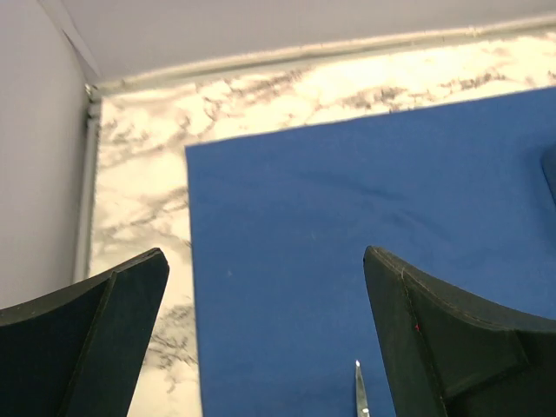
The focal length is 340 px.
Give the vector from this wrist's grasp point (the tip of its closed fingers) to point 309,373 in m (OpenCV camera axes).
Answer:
(0.035, 0.136, 0.176)

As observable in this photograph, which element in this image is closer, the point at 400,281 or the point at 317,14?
the point at 400,281

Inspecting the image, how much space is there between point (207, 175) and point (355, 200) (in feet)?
0.606

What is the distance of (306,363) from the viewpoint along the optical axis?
32.9 centimetres

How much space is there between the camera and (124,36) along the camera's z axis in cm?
46.3

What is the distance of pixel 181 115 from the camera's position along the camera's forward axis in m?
0.470

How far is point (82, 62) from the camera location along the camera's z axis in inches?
19.14

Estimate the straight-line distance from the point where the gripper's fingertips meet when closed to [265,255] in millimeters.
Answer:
231

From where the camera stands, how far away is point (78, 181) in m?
0.455

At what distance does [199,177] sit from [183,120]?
9.8 cm

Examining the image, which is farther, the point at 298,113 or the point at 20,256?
the point at 298,113

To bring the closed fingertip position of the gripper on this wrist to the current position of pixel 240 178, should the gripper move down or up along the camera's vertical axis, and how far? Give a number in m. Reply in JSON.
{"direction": "up", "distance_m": 0.061}

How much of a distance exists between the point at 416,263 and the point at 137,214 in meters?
0.326

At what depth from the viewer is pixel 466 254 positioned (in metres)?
0.369

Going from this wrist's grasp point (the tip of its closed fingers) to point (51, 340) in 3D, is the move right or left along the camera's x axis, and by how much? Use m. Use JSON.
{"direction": "left", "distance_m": 0.043}

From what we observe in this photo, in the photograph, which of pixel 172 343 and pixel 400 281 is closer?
pixel 400 281

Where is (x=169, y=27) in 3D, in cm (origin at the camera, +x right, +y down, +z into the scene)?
(-15.3, -25.5, 46.3)

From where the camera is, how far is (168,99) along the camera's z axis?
48.5 cm

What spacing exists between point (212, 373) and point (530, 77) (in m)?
0.566

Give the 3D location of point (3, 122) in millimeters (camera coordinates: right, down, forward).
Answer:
(-280, -91, 340)

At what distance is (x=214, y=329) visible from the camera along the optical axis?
0.348 m

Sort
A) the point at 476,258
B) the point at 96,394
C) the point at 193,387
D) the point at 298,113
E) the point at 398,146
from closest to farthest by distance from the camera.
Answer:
the point at 96,394 → the point at 193,387 → the point at 476,258 → the point at 398,146 → the point at 298,113

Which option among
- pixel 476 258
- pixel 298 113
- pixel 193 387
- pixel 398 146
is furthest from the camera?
pixel 298 113

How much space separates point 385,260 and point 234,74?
0.452 metres

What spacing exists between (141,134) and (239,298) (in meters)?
0.264

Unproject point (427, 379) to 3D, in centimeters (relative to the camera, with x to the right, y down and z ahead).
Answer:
(3.8, 4.3, 8.8)

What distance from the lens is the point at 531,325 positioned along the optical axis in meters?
0.063
